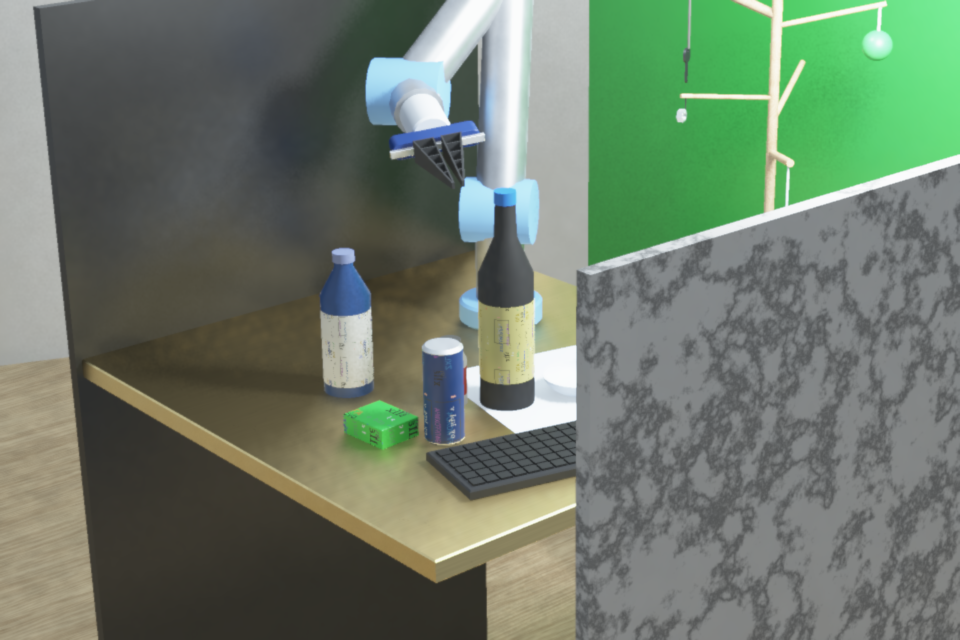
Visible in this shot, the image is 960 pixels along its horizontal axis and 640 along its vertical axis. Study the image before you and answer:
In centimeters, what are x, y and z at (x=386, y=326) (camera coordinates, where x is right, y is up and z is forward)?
(-14.3, -1.0, 277.4)

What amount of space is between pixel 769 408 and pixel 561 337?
0.79m

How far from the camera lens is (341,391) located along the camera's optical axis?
2.51 metres

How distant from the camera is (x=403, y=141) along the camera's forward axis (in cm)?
250.9

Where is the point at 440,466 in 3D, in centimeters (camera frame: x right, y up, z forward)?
(-5.0, -18.4, 227.1)

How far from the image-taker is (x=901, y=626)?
2.24 m

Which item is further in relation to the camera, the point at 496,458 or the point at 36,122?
the point at 36,122

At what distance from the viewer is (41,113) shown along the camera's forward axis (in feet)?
15.00

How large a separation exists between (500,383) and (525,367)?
0.04 metres

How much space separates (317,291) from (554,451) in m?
0.75

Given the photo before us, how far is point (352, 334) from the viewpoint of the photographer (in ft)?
8.14

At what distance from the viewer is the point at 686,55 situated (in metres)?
2.67

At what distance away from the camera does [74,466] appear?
13.657 ft

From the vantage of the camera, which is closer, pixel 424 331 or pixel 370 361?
pixel 370 361

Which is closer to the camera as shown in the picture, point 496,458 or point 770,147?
point 496,458

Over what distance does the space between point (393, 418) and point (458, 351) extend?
0.448ft

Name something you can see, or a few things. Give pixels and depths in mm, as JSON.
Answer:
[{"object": "can", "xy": [443, 391], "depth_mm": 2326}, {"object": "box", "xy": [381, 424], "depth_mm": 2358}]

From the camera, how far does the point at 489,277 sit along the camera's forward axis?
94.53 inches
